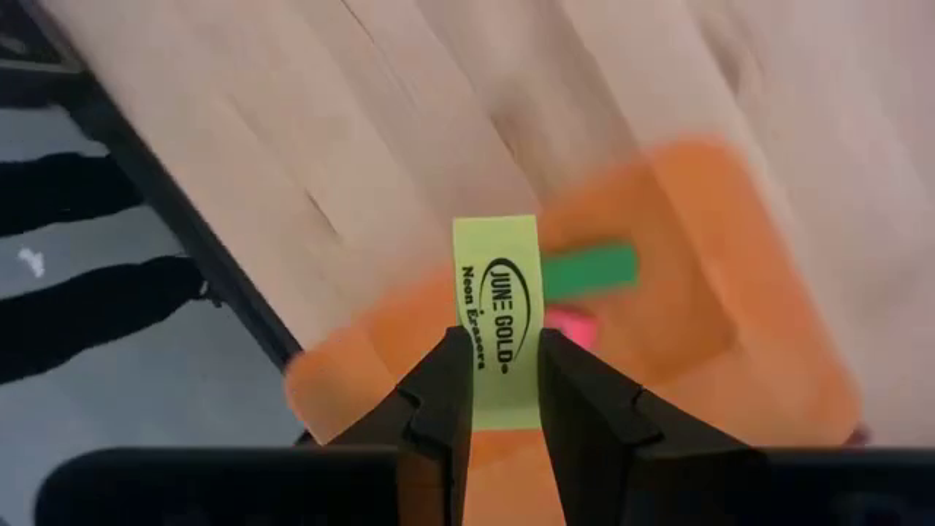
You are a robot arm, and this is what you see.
[request] what length is the small yellow eraser at <498, 269>
Use cm. Reply in plain English.
[reply] From one end to the other, the small yellow eraser at <498, 269> is roughly 4.6 centimeters.
[request] Say the depth of the pink eraser at <576, 323>. Use cm. Reply in plain English.
[reply] From where the picture was taken, the pink eraser at <576, 323> is about 22.1 centimeters away.
[request] Compare the depth of the green eraser at <595, 269> and the small yellow eraser at <498, 269>. Which is farther? Reply in plain English.
[reply] As for the green eraser at <595, 269> and the small yellow eraser at <498, 269>, the farther away is the green eraser.
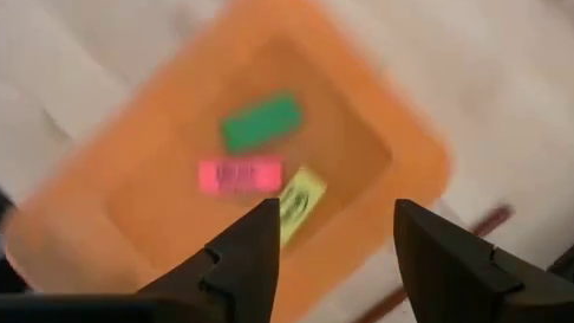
[request] what length is the pink eraser at <228, 175>
Use cm. Reply in plain English.
[reply] From one end to the other, the pink eraser at <228, 175> is roughly 5.0 centimeters.
[request] Say the depth of the small yellow eraser at <304, 191>. Use cm. Reply in plain English.
[reply] From where the picture was taken, the small yellow eraser at <304, 191> is about 22.6 centimeters away.
